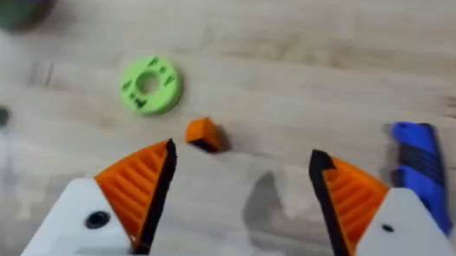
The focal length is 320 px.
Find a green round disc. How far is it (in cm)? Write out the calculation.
Position in the image: (150, 84)
Endpoints: (120, 85), (182, 85)
Size in the image = 182 - 120 = 62 px
Actual size ≈ 9.2 cm
Depth = focal length × actual size / size in the image = 320 × 9.2 / 62 = 47.5 cm
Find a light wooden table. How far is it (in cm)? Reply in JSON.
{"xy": [306, 63], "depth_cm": 42.6}
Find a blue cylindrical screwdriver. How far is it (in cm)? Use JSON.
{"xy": [423, 173], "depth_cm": 33.3}
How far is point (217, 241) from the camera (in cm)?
39.6
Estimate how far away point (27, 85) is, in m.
0.510
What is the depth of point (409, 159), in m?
0.343
